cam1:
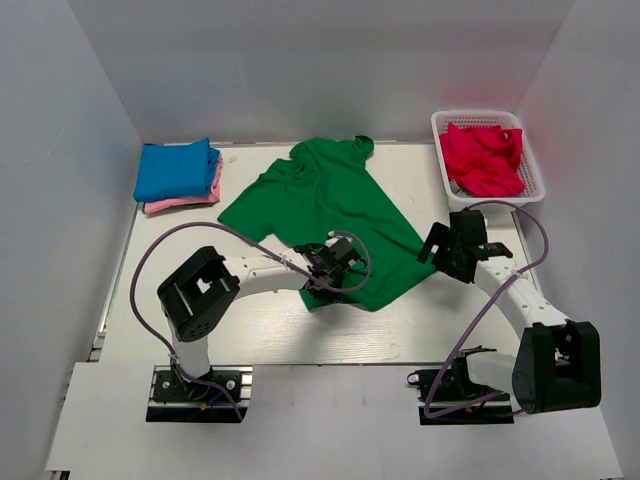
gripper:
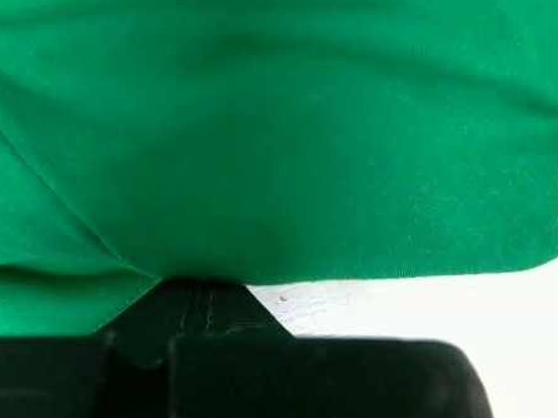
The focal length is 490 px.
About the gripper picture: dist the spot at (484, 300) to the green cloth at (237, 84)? 0.117 m.
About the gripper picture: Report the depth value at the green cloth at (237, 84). 0.122 m.
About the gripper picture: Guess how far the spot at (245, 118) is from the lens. 0.125 m.
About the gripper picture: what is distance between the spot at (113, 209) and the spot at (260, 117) 0.045 m.
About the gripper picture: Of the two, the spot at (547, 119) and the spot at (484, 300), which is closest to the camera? The spot at (547, 119).
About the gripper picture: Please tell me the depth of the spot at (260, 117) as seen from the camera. 0.126 m.
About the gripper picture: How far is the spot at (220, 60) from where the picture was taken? 0.119 m.
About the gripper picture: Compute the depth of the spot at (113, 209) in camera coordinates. 0.123 m.
